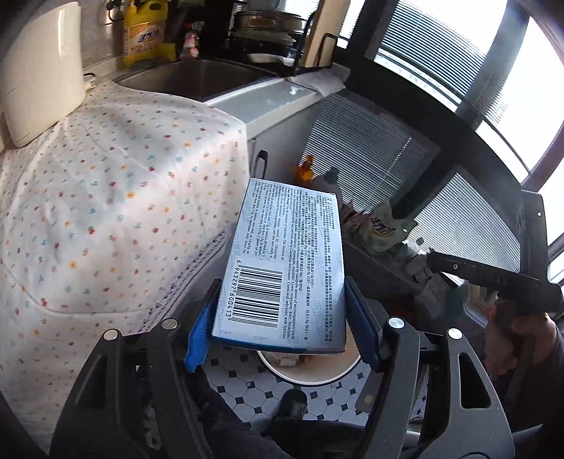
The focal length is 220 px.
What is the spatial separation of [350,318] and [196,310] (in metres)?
0.07

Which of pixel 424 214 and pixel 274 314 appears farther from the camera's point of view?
pixel 424 214

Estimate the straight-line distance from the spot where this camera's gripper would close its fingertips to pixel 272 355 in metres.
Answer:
0.49

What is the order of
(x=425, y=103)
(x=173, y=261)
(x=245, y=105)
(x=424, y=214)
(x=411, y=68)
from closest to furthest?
(x=173, y=261) → (x=245, y=105) → (x=411, y=68) → (x=425, y=103) → (x=424, y=214)

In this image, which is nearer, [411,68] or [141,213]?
[141,213]

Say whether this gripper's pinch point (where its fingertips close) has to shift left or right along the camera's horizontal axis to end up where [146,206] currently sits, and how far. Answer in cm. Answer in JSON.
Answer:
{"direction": "left", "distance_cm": 13.3}

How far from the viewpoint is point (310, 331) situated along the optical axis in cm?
9.2

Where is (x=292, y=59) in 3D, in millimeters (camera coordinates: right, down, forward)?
(27, -435, 446)

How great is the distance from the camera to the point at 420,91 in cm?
47.5

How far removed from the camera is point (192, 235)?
0.29 meters

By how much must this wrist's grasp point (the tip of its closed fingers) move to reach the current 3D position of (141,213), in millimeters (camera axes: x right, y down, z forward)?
(-137, -47, 50)

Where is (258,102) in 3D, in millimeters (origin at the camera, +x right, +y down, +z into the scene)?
(-40, -214, 332)

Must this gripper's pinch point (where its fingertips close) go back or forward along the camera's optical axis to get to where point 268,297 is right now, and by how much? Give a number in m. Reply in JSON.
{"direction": "back", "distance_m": 0.032}

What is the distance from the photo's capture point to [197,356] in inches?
2.59

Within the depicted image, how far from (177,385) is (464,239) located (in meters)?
1.06

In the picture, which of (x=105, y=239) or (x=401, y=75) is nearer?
(x=105, y=239)

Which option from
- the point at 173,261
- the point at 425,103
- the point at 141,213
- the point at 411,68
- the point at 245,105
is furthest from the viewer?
the point at 425,103

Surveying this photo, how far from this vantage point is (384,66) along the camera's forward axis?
1.590 ft

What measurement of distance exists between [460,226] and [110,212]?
105.0 centimetres

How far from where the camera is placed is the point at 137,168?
18.8 centimetres

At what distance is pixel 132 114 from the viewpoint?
0.760 ft

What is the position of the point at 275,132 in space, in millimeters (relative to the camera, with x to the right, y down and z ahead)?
(-12, -190, 416)

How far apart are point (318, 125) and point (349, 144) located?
14.0 cm

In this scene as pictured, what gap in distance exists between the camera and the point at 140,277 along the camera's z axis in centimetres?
21.7

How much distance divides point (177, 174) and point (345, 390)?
1200 mm

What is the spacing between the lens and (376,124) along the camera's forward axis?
641 mm

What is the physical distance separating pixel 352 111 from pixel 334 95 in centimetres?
8.5
